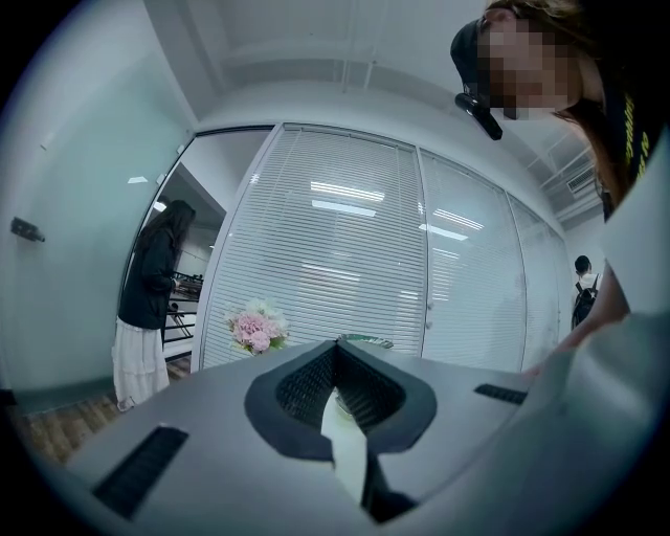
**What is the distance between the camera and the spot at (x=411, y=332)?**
69.9cm.

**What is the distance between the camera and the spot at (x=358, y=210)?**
84.0cm.

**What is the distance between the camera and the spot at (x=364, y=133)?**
98.4cm.

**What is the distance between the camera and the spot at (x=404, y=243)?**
81.5cm.

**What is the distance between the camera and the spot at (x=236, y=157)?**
109.9cm.

